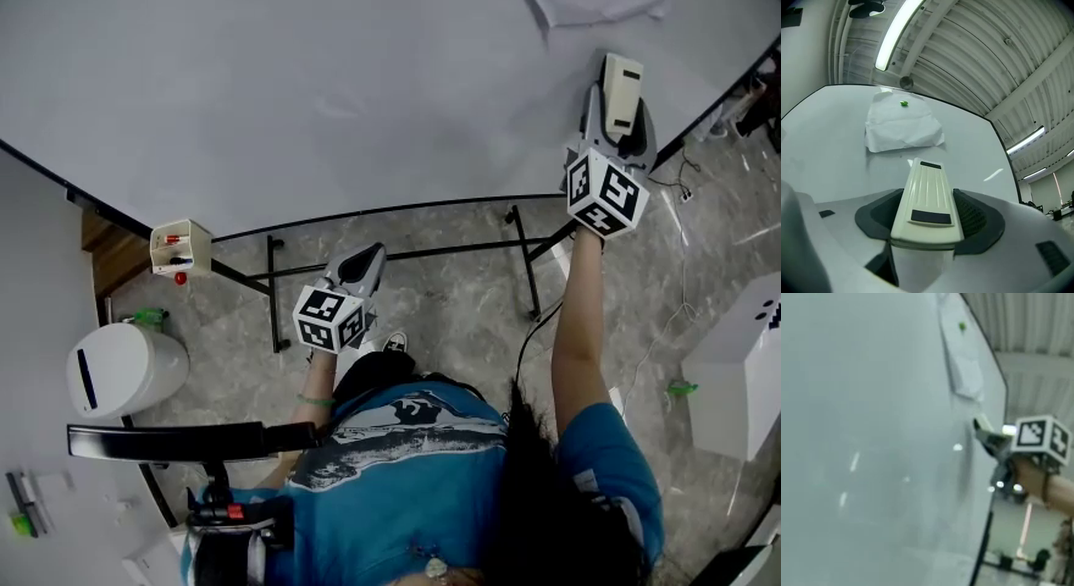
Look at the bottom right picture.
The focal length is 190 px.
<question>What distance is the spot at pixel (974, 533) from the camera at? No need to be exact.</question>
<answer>roughly 57 cm</answer>
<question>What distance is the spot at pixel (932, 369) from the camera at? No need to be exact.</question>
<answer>roughly 39 cm</answer>
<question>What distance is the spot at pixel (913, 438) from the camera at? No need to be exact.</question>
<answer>roughly 33 cm</answer>
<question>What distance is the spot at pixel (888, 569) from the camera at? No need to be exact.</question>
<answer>roughly 26 cm</answer>
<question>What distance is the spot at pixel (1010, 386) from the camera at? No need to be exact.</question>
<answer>roughly 266 cm</answer>
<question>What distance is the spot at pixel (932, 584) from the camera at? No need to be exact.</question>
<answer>roughly 37 cm</answer>
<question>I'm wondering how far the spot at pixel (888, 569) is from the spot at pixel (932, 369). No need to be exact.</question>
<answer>roughly 38 cm</answer>
